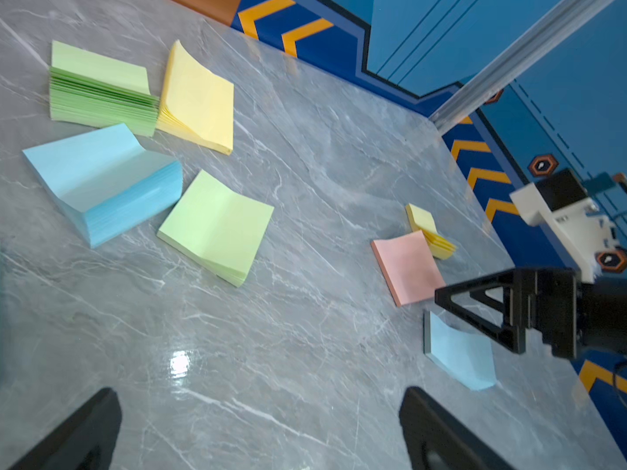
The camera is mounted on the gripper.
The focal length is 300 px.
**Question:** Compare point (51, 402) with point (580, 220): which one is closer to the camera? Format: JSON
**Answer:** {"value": "point (51, 402)"}

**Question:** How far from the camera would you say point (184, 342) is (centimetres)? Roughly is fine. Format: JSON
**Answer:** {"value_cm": 19}

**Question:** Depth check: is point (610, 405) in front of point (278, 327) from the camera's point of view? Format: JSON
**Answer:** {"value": false}

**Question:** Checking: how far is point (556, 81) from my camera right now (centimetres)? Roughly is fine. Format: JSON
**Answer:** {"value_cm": 69}

